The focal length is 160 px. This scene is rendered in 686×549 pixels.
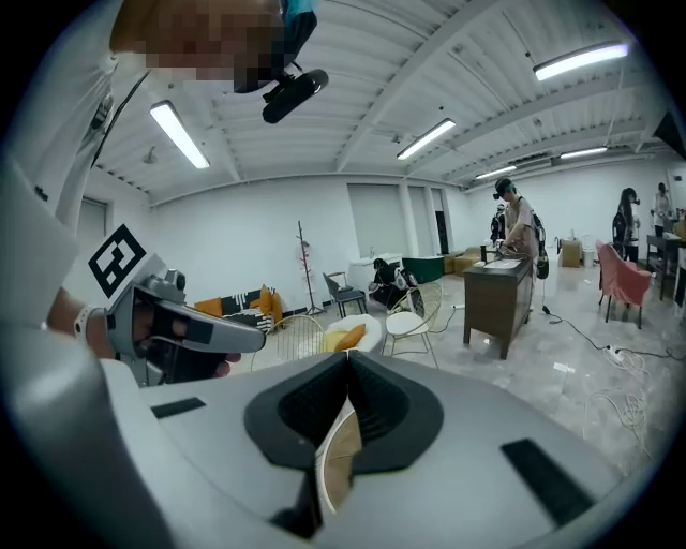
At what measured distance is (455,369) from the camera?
3.599ft

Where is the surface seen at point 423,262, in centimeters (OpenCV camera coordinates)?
(171.0, -29.3, 330.4)

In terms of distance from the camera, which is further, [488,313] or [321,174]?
[321,174]

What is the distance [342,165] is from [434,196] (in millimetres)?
3165

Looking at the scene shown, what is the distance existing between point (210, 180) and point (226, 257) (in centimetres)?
150.3

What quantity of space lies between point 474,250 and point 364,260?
2.698 m

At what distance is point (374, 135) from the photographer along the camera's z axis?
85.92 inches

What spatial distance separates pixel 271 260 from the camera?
292.0cm

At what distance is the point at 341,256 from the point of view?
3350 mm

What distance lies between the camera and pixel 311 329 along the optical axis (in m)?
2.250

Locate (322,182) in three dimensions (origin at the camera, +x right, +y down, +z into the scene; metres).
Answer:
(-0.467, -1.951, 3.139)

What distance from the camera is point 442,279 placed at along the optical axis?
359.3 cm

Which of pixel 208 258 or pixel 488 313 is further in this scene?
pixel 208 258

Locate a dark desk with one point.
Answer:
(497, 290)

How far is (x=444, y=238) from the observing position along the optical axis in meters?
4.454

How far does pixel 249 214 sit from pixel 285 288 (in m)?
1.587

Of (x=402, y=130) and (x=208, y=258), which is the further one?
(x=208, y=258)

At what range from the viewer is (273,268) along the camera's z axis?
2942mm
